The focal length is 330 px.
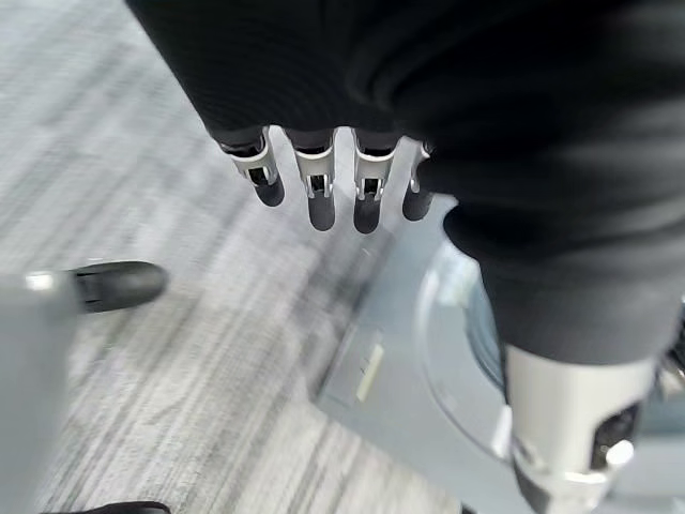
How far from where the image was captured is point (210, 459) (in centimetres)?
52.6

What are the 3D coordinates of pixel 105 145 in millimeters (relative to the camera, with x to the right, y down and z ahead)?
(-343, -184, 475)

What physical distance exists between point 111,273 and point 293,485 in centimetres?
45.0

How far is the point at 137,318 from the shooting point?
0.487 metres

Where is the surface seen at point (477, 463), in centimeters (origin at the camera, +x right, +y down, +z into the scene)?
(12.8, 18.7, 33.8)

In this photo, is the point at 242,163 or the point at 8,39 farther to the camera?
the point at 8,39

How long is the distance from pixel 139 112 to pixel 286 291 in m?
0.344

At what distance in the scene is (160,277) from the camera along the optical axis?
49.7cm

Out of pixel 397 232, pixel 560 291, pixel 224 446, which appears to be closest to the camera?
pixel 560 291

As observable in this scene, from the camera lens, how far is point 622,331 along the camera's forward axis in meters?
0.064

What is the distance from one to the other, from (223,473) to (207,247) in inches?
14.10

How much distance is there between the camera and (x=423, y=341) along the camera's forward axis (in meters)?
0.451

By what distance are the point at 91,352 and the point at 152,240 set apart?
0.568 ft

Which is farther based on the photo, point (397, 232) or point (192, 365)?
point (397, 232)

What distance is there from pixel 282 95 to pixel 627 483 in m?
0.349

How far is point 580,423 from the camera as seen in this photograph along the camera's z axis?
82 mm

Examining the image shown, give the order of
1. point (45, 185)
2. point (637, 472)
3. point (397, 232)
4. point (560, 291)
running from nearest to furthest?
point (560, 291) < point (637, 472) < point (45, 185) < point (397, 232)

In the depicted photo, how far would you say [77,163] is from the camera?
462mm

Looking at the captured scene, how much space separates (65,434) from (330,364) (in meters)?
0.385

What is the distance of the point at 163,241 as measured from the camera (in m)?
0.508

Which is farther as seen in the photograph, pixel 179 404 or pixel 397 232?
pixel 397 232

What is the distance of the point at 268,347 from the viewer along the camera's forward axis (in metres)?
0.574

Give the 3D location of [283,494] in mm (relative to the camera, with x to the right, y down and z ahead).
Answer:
(-115, 373, 580)
